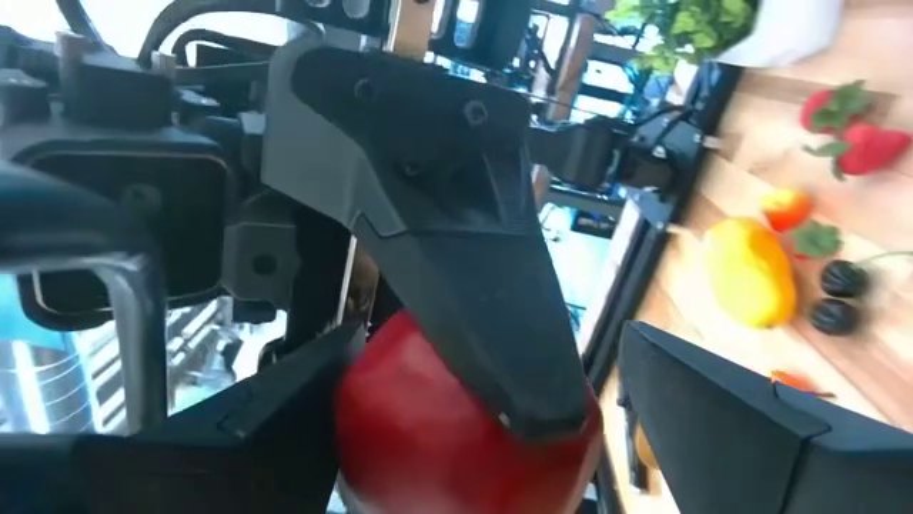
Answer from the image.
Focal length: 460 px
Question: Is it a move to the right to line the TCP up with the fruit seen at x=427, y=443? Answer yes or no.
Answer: no

